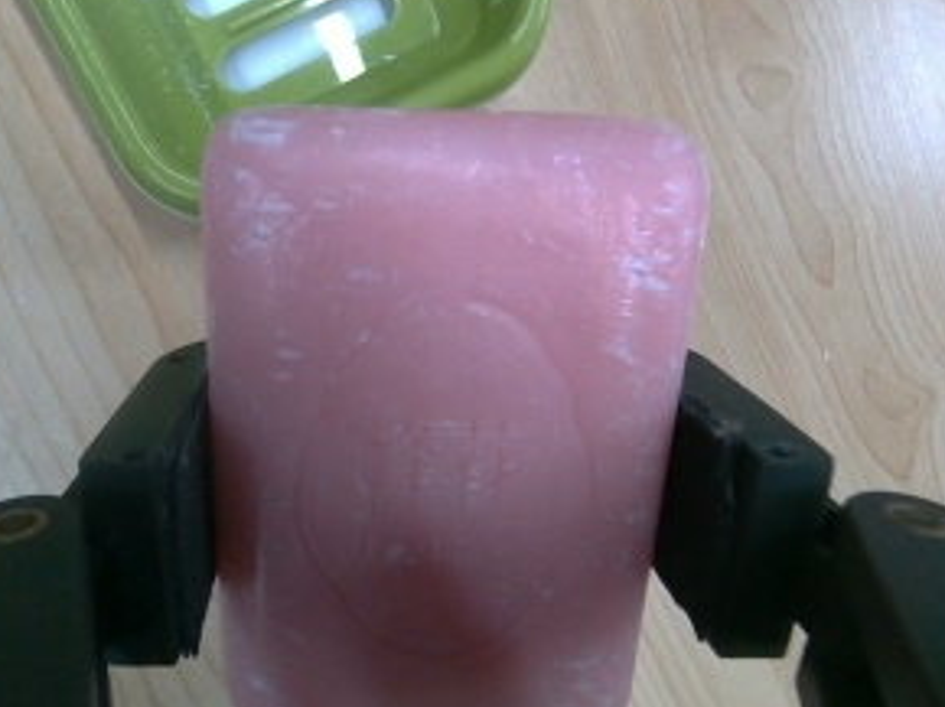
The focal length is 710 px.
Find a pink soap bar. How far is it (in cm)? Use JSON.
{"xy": [454, 252], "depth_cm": 6.5}
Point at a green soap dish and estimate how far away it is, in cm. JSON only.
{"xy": [184, 50], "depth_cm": 15.0}
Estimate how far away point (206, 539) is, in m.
0.08
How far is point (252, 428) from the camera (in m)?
0.07
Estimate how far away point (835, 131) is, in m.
0.20
